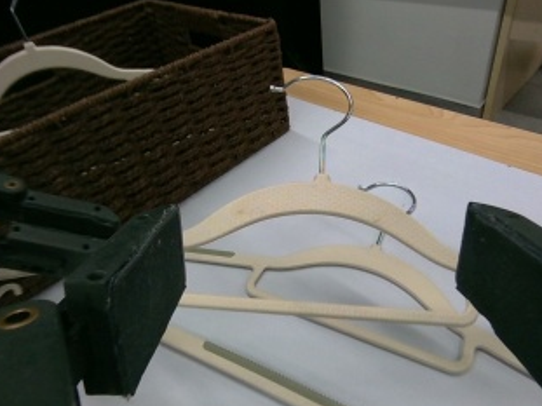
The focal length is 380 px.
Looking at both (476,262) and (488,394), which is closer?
(476,262)

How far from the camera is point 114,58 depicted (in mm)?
516

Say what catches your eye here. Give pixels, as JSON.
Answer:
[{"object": "hangers", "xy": [321, 203]}]

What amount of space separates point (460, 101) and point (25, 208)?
1.530 m

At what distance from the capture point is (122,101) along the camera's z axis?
0.291m

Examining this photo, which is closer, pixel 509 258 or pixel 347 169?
pixel 509 258

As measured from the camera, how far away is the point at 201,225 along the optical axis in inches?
7.45

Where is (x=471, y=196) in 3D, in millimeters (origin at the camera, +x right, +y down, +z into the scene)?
(168, -6, 309)

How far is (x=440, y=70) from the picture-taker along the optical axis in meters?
1.368

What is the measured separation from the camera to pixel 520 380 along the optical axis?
0.200 metres

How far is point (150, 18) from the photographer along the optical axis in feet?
1.710

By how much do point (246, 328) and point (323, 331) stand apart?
5.2 cm

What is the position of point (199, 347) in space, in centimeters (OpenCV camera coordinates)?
(-4.6, 9.5, 25.0)

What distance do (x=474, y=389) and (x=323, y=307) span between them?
0.312 ft

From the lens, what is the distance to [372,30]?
4.644ft

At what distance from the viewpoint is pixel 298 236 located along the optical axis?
31.0 centimetres

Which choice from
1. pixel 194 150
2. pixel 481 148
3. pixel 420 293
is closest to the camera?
pixel 420 293

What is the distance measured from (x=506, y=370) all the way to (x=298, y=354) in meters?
0.118
